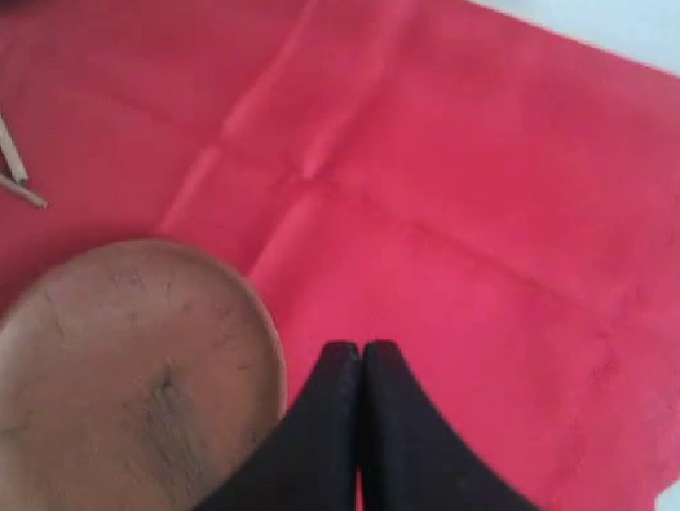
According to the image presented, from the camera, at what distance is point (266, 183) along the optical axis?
342mm

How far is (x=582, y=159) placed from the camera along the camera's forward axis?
0.33 m

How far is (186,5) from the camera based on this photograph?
14.92 inches

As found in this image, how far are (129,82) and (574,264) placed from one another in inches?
10.44

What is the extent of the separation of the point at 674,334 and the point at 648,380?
2.6cm

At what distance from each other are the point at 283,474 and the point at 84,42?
0.37 m

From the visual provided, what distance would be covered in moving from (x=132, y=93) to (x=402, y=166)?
6.38 inches

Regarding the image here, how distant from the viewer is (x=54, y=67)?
376 mm

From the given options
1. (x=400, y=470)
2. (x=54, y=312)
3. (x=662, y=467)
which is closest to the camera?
(x=400, y=470)

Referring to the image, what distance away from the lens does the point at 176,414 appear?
1.004 ft

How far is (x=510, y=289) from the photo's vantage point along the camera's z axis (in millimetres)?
311

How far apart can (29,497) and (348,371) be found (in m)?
0.26

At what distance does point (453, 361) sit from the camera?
304mm

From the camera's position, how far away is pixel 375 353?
0.360 feet

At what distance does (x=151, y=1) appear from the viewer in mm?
382

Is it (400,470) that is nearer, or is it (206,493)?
(400,470)

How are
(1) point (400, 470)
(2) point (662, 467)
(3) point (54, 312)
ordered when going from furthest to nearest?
(3) point (54, 312) > (2) point (662, 467) > (1) point (400, 470)

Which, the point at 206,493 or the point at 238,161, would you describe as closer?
the point at 206,493

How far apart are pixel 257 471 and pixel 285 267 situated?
251mm

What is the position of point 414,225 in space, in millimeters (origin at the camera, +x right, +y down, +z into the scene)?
(38, -15, 327)

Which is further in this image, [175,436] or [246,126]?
[246,126]

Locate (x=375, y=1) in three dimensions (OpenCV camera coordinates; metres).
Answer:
(0.021, -0.147, 0.362)

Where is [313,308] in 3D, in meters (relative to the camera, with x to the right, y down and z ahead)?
(-0.013, 0.026, 0.319)
